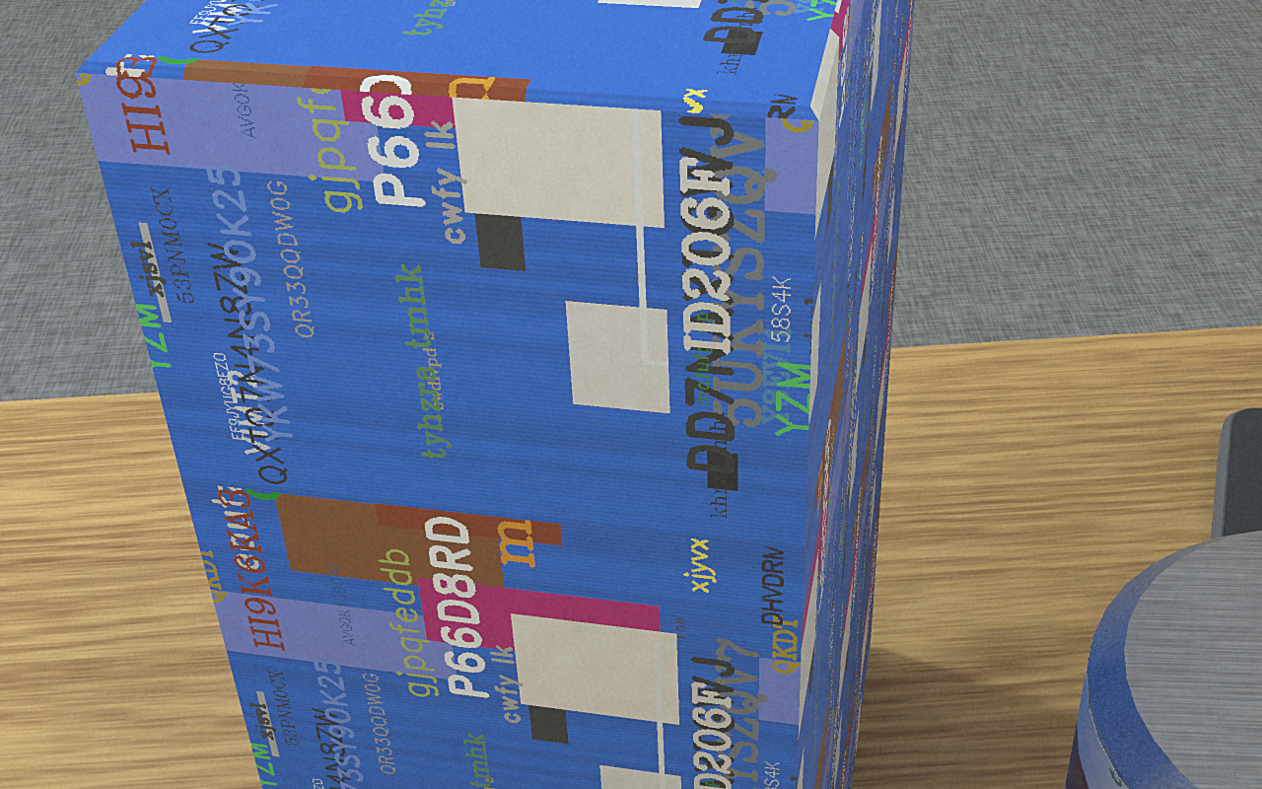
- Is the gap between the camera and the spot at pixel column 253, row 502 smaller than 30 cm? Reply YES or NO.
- YES.
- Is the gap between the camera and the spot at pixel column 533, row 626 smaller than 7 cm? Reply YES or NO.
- NO.
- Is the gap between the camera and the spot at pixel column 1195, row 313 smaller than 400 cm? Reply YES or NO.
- YES.
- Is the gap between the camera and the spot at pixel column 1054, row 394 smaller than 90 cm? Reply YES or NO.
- YES.
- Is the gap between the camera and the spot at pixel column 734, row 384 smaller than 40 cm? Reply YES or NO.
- YES.
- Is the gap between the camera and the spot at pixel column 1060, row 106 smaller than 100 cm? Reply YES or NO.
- NO.
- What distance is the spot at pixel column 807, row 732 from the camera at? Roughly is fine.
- About 19 cm.
